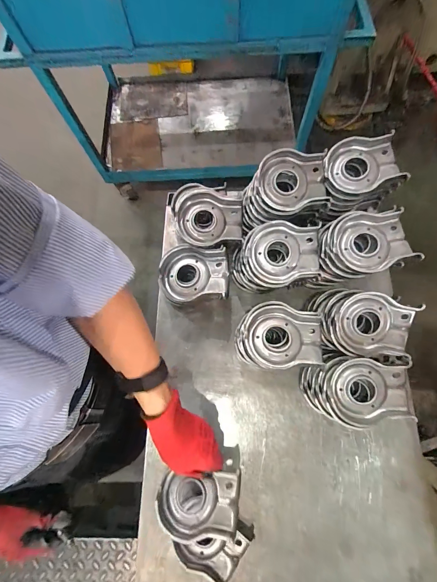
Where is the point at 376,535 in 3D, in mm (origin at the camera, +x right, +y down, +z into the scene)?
(273, 421, 461)

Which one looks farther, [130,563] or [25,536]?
[130,563]

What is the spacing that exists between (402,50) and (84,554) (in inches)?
105.38

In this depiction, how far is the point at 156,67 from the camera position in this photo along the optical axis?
152.9cm

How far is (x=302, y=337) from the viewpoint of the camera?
434 millimetres

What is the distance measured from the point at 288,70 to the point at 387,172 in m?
1.463

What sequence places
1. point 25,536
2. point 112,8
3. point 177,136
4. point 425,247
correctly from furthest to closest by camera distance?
point 425,247 > point 177,136 > point 112,8 > point 25,536

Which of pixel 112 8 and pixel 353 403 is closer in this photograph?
pixel 353 403

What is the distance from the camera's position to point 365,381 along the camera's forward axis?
437 mm

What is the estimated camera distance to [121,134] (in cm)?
150.3

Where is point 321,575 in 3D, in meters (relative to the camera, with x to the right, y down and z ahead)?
(0.171, 0.474, 0.445)

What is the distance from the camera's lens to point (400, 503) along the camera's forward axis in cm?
47.4

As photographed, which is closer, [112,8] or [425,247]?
[112,8]

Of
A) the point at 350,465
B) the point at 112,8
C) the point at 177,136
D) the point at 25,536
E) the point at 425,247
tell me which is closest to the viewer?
the point at 25,536

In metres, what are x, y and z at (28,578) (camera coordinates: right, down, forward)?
(-0.570, 0.863, 0.802)

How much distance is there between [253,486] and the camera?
0.482m

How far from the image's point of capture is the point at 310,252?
0.468m

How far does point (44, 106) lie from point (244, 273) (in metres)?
1.689

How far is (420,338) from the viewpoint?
149.1 centimetres

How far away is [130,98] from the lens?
1579mm

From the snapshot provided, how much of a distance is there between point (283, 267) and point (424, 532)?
519 millimetres

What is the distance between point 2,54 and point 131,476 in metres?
1.569

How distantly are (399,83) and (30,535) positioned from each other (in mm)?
2405
